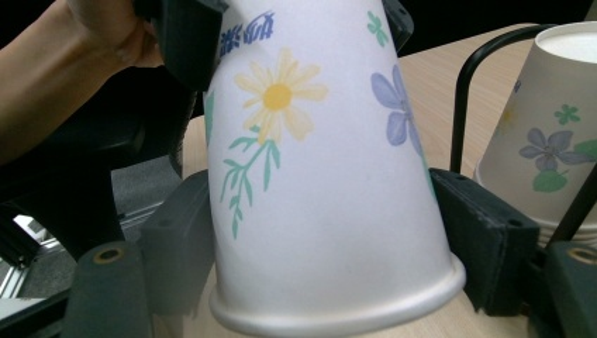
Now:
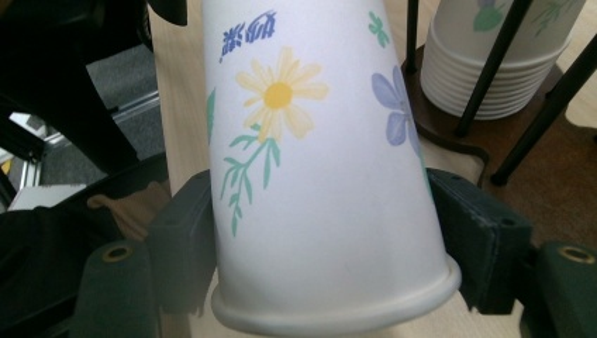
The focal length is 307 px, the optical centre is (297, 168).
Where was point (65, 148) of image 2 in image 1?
[59, 254]
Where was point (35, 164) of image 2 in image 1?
[22, 270]
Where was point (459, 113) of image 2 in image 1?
hidden
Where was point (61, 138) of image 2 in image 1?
[57, 243]
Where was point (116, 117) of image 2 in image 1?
[122, 223]
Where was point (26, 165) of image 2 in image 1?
[11, 271]
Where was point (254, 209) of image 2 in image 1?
moved
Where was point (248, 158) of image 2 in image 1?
moved
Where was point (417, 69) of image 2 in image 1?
hidden
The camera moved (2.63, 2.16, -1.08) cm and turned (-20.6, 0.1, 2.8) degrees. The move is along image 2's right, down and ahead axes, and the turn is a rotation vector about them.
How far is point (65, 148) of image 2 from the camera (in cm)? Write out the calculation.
In image 1: (59, 254)
Lens distortion: small
Corrected for the turn = (59, 254) rotated by (20.6, -0.1, -2.8) degrees = (69, 153)
Disparity in y = 153 − 148 = 5 px, too small to triangulate
Estimated depth ≈ 128.1 cm
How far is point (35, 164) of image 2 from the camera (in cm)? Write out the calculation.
In image 1: (22, 270)
Lens distortion: small
Corrected for the turn = (22, 270) rotated by (20.6, -0.1, -2.8) degrees = (39, 169)
Disparity in y = 169 − 164 = 5 px, too small to triangulate
Estimated depth ≈ 125.3 cm
